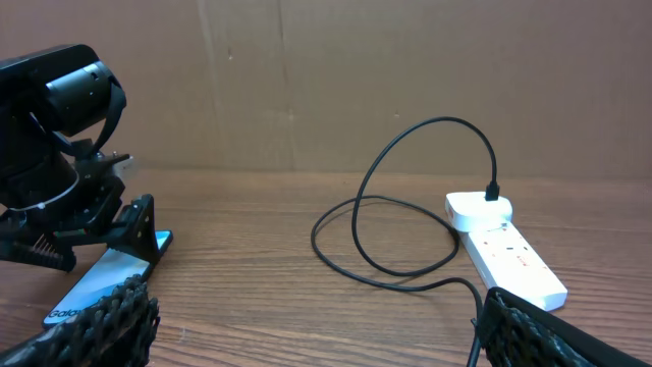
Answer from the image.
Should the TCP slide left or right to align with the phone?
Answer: left
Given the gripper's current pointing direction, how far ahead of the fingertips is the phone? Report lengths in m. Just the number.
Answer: 0.240
